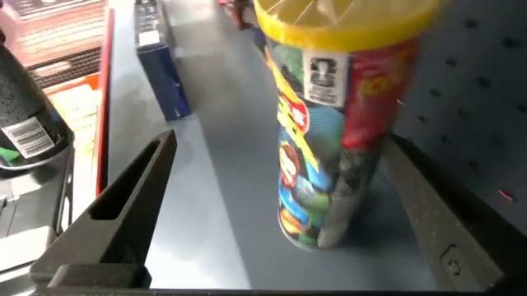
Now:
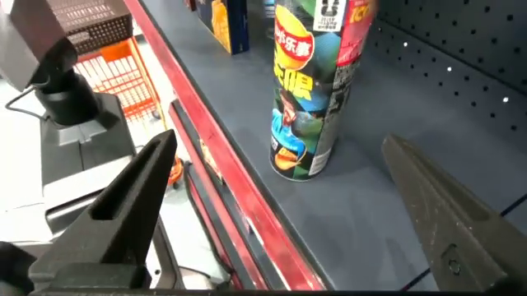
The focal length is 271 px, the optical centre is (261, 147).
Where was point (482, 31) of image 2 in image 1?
[488, 171]
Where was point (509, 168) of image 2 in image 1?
out of view
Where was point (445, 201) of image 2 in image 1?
on the gripper
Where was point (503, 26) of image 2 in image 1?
[524, 178]
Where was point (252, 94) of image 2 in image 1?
hidden
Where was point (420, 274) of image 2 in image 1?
out of view
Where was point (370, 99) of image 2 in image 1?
hidden
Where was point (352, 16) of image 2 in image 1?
moved
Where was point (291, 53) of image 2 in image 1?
moved
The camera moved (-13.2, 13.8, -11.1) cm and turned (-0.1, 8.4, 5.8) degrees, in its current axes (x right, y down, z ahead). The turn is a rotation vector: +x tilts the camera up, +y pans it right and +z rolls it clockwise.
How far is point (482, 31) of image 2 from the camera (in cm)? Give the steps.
Same point in image 1: (488, 171)
Lens distortion: small
Corrected for the turn = (488, 171) rotated by (0.1, -8.4, -5.8) degrees = (428, 149)
Disparity in y = 149 − 31 = 118 px
Pixels from centre = 149 − 147 = 2 px
Depth = (focal length × move down − pixels from centre × move ahead) / disparity = (271 × 13.8 − 2 × (-11.1)) / 118 = (3739.8 − (-22.2)) / 118 = 3762 / 118 = 31.9 cm
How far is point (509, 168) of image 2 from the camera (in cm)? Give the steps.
Same point in image 1: out of view, so can't triangulate
Estimated depth ≈ 30.4 cm
